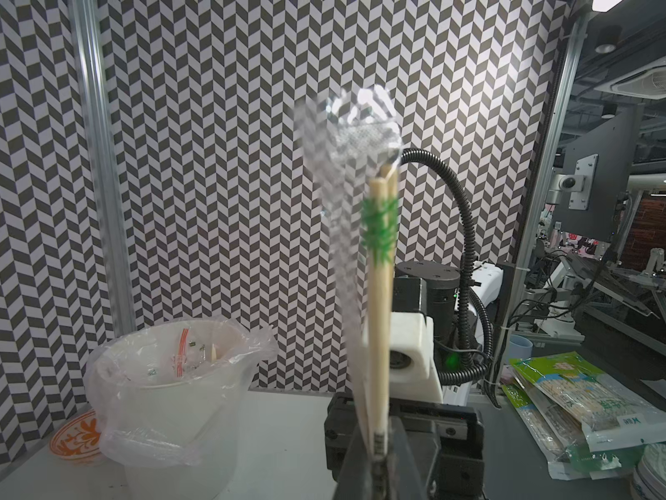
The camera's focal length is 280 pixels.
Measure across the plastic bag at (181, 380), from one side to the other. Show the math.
True size ~ 22.0 cm
Edge pixels: (177, 320), (187, 464)
Size in pixels = sqrt((187 - 177)**2 + (464 - 320)**2) = 144 px
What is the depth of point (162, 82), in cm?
57.1
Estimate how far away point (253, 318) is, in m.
0.71
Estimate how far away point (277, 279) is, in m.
0.69
